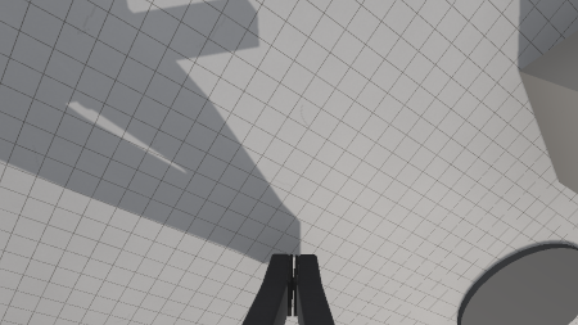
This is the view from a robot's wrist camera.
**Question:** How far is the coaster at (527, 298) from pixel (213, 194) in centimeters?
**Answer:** 18.7 centimetres

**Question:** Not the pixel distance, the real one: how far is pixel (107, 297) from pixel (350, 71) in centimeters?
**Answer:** 14.1 centimetres

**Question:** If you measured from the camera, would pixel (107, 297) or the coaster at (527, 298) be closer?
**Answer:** Pixel (107, 297)

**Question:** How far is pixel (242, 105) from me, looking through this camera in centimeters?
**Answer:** 13.5 centimetres

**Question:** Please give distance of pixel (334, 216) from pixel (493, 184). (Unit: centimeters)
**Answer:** 7.7 centimetres

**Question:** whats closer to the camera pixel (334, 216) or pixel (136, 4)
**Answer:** Pixel (136, 4)

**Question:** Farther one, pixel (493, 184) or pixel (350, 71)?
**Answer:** Pixel (493, 184)

